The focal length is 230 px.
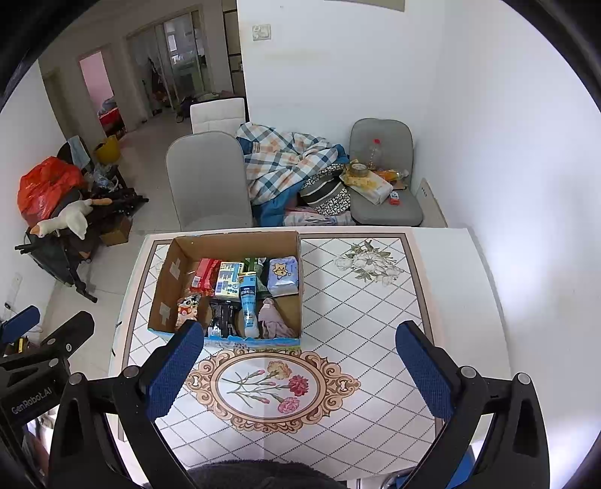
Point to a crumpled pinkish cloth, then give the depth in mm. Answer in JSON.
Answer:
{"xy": [272, 317], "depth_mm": 487}

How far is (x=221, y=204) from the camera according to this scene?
3.440 ft

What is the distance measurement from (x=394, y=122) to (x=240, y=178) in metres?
0.89

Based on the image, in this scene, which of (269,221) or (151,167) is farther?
(151,167)

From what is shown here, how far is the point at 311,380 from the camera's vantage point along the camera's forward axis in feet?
1.49

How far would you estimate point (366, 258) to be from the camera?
0.63m

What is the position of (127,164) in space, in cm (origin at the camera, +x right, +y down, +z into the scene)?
(-238.0, -127.4, 239.4)

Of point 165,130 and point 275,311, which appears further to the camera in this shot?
point 165,130

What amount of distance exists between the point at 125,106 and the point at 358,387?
17.396 feet

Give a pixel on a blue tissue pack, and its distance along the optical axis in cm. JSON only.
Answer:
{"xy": [283, 280], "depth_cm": 53.9}

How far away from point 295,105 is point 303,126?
0.14 meters

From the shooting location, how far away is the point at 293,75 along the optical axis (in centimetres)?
91.0

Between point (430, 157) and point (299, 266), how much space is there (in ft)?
3.31

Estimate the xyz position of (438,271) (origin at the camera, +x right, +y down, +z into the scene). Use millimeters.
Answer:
(418, 48, 598)

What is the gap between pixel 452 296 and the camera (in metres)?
0.55

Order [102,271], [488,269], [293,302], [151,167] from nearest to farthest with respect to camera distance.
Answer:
1. [293,302]
2. [488,269]
3. [102,271]
4. [151,167]

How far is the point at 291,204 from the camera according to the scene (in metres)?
1.22

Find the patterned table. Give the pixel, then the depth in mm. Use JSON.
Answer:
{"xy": [375, 338], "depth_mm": 503}

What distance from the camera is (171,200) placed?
1865 mm

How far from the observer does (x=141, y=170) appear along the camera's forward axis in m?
2.24

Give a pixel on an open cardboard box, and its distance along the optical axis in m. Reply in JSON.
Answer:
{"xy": [167, 274], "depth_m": 0.512}
